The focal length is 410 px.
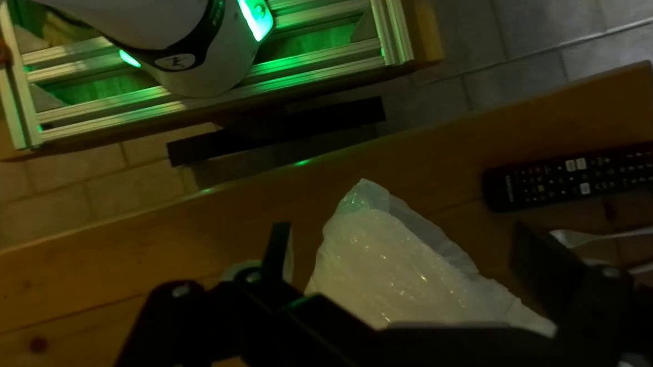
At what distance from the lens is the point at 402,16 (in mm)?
503

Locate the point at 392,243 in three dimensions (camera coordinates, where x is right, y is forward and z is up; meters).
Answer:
(0.040, 0.251, -0.037)

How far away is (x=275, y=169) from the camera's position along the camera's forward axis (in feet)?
1.36

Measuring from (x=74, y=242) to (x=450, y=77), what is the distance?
3.738ft

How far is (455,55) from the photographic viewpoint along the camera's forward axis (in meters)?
1.27

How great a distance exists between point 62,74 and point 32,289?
0.26 metres

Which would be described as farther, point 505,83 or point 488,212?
point 505,83

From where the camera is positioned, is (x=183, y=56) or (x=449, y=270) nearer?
(x=449, y=270)

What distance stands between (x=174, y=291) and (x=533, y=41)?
1.43 metres

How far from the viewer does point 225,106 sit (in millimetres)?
528

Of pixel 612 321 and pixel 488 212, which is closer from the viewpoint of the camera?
pixel 612 321

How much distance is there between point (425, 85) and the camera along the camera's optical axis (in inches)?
50.08

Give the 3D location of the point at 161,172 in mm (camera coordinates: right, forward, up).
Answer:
(-526, 1300, 36)

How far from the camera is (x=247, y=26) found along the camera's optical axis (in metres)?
0.45

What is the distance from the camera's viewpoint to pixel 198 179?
1.30 m

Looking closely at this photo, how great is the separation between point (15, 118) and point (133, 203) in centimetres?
84.5

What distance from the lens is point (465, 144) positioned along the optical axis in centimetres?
40.8

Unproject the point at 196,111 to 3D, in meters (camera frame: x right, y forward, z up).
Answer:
(-0.165, 0.521, 0.092)

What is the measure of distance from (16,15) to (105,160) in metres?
0.86

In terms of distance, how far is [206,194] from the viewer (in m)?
0.41

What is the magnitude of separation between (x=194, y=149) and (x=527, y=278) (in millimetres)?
1159

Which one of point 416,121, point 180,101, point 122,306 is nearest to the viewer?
point 122,306

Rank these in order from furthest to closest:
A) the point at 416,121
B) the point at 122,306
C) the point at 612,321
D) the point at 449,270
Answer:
the point at 416,121 > the point at 122,306 > the point at 449,270 > the point at 612,321
